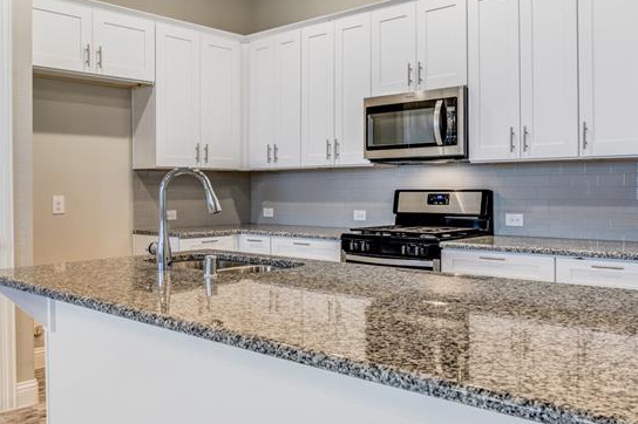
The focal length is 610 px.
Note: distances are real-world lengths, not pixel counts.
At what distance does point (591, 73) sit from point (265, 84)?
2.50m

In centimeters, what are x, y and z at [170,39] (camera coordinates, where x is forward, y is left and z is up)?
(444, 103, 123)

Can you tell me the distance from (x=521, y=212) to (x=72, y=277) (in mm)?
2572

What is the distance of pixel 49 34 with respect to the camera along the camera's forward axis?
3858mm

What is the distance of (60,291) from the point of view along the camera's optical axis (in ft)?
6.04

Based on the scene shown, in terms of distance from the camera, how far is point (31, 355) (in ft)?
11.4

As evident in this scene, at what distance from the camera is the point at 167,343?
1832 millimetres

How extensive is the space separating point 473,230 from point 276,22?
2567 millimetres

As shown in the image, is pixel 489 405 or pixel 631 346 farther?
pixel 631 346

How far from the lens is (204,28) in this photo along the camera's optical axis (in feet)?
15.1

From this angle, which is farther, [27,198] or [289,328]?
[27,198]

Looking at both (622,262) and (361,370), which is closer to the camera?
(361,370)

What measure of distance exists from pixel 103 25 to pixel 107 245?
150 centimetres

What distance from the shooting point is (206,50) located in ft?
15.3

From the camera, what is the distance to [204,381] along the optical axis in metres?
1.72

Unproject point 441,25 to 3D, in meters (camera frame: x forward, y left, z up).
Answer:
(3.61, -0.74, 1.13)

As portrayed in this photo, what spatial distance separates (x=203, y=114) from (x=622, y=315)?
12.4 feet

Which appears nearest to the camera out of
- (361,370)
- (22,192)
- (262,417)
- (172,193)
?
(361,370)

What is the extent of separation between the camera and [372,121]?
3963 mm

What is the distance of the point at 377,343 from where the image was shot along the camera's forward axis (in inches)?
44.3

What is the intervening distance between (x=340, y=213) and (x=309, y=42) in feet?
4.22

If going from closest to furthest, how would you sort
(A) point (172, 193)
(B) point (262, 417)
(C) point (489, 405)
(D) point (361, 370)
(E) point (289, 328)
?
(C) point (489, 405) → (D) point (361, 370) → (E) point (289, 328) → (B) point (262, 417) → (A) point (172, 193)

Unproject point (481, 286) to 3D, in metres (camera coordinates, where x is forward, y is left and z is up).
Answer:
(1.73, -0.47, -0.21)
